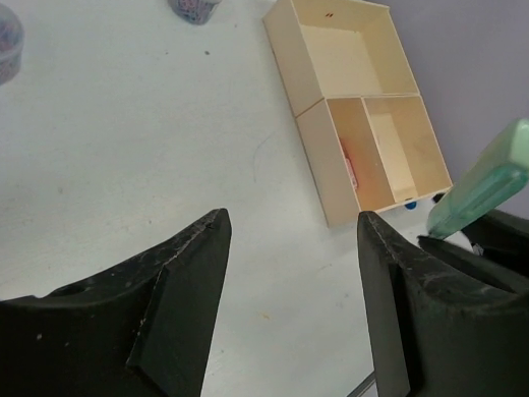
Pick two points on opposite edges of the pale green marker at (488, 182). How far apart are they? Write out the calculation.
True size ≈ 1.6 cm
Edge pixels: (472, 168), (507, 199)
Size in the image = √((507 - 472)² + (199 - 168)²) = 47 px
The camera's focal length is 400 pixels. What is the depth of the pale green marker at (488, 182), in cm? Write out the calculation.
Distance = focal length · true size / size in the image = 400 · 1.6 / 47 = 13.6 cm
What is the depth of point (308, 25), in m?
0.653
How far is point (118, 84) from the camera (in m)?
0.444
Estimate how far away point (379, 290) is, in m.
0.099
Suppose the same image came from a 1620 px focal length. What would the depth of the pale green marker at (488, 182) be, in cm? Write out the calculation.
Distance = focal length · true size / size in the image = 1620 · 1.6 / 47 = 55.1 cm
